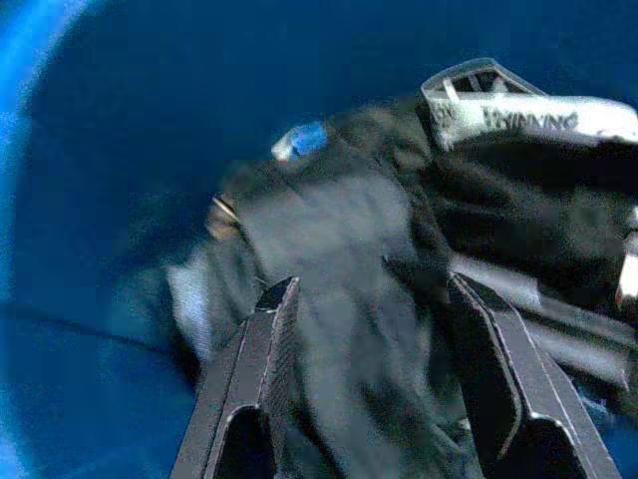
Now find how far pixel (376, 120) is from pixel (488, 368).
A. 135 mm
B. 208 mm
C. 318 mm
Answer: B
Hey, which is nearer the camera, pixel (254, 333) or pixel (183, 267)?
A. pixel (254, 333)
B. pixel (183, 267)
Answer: A
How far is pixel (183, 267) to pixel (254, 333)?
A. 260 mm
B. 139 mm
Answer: B
